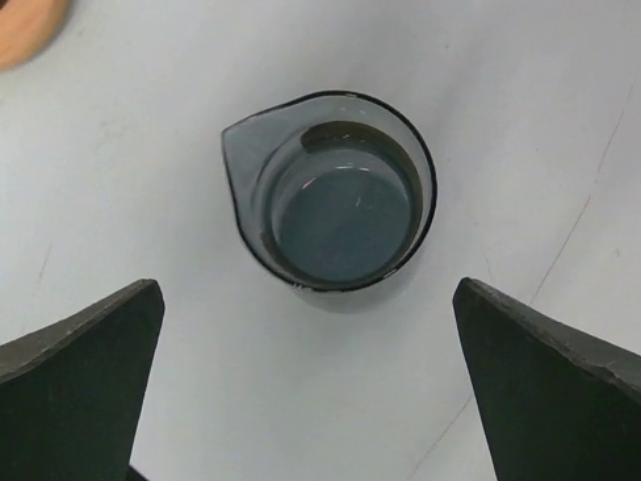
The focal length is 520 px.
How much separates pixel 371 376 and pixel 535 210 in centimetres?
13.4

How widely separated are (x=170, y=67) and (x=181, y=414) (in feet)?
0.716

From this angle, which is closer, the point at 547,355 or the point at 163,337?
the point at 547,355

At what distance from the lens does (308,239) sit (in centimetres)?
30.5

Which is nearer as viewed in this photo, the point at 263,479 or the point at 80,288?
the point at 263,479

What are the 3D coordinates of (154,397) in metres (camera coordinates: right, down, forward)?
(-0.099, 0.094, 0.305)

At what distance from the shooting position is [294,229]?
30.7cm

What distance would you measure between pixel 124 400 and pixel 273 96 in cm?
23.9

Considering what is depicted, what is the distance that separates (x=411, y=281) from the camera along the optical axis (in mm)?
300

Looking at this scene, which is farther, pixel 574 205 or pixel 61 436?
pixel 574 205

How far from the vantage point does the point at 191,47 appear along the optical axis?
0.331 metres

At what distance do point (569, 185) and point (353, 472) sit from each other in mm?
205

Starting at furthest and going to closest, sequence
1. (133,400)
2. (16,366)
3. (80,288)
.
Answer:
(80,288) → (133,400) → (16,366)

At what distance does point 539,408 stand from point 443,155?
0.228 metres

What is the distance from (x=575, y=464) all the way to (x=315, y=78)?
0.278 m

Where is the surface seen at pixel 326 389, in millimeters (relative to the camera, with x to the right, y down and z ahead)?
(3, 86, 297)

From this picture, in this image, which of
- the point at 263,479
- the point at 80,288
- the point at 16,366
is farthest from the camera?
the point at 80,288

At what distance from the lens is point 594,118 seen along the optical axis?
301 millimetres

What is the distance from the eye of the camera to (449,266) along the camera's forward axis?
0.980 ft

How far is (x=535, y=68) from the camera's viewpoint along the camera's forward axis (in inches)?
12.15

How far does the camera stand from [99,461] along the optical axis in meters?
0.108

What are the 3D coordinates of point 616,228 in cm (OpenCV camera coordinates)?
(16.8, -0.7, 29.3)

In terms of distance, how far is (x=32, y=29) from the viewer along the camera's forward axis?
0.316m
